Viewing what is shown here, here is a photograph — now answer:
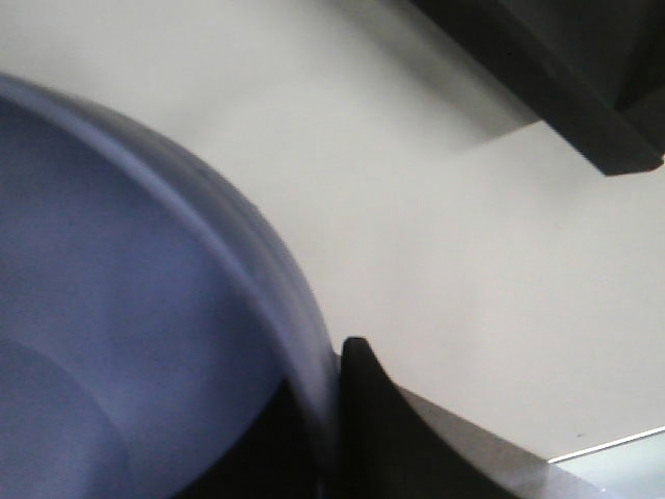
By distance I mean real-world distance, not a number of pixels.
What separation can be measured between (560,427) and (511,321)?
25.7 centimetres

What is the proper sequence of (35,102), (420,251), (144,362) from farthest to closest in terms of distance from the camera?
(420,251)
(144,362)
(35,102)

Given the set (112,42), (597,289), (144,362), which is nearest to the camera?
(144,362)

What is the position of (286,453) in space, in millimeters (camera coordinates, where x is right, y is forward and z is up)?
(-7, 71, -30)

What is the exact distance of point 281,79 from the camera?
31.0 centimetres

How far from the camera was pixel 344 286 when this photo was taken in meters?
0.45

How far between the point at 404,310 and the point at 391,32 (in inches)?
10.40

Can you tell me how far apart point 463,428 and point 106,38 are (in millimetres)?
516

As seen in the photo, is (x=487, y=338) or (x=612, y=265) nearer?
(x=612, y=265)

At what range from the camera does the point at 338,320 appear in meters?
0.49

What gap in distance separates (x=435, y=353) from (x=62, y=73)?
0.41 m

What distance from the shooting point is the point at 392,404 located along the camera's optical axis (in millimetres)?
85

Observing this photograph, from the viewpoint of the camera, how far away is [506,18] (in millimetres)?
226

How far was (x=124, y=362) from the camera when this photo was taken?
0.16m

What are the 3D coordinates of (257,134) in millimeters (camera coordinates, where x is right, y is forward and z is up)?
(-53, 340, 70)

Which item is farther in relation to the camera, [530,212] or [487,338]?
[487,338]

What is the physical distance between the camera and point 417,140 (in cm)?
33.9

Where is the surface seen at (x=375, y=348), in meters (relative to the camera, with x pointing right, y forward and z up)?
(0.040, 0.526, -0.113)

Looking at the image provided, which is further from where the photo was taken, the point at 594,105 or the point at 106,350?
the point at 594,105

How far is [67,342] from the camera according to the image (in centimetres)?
16.6

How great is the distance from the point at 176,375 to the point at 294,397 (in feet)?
0.28

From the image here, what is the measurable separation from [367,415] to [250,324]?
7.0cm

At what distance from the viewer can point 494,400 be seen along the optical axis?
59.7 cm
